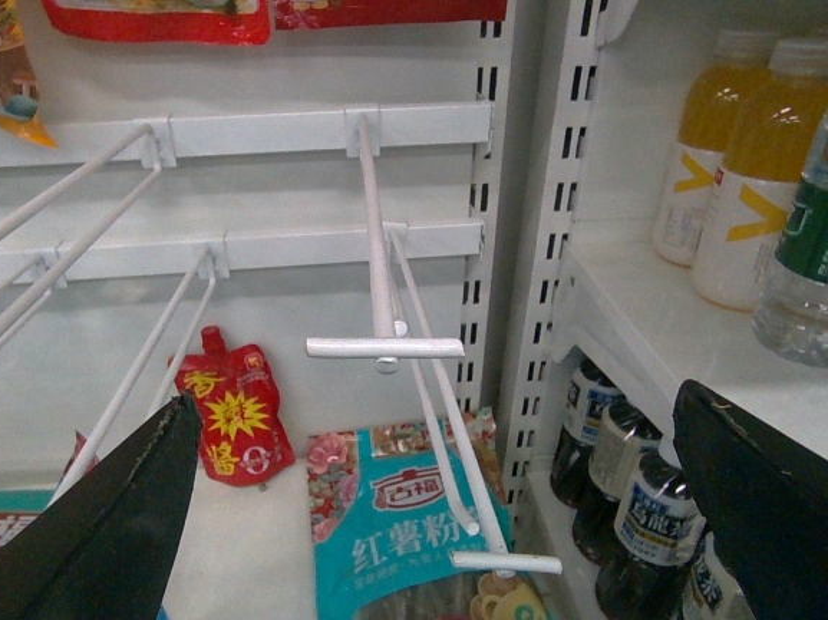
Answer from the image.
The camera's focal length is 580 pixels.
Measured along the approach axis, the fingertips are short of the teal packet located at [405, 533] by 25 centimetres.
